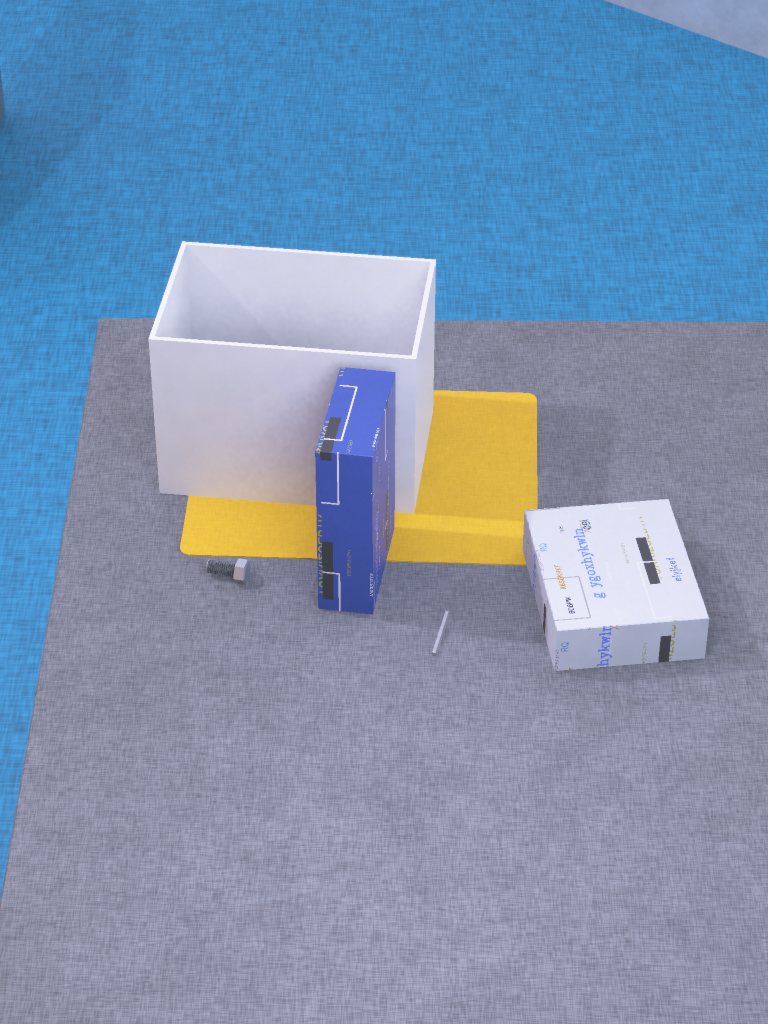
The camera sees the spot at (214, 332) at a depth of 9.8 ft.
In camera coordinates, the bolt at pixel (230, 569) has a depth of 9.1 ft.
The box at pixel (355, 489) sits 8.6 ft from the camera.
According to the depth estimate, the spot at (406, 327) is 9.6 ft from the camera.
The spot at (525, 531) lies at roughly 9.1 ft from the camera.
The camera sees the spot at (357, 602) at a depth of 8.9 ft.
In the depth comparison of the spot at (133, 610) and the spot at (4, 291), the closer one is the spot at (133, 610).
